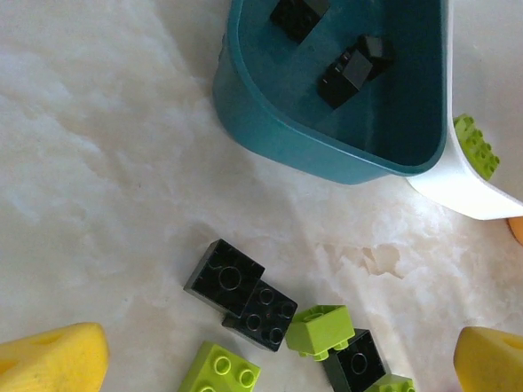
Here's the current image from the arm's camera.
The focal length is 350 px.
Along the approach vector, what's the offset from the TCP to the teal tray @ [293, 133] (millimeters)? Leave out the unit.
117
Which way should you move, and how far in each direction, so you point directly at the teal tray @ [293, 133] (millimeters)?
6 right, 30 up
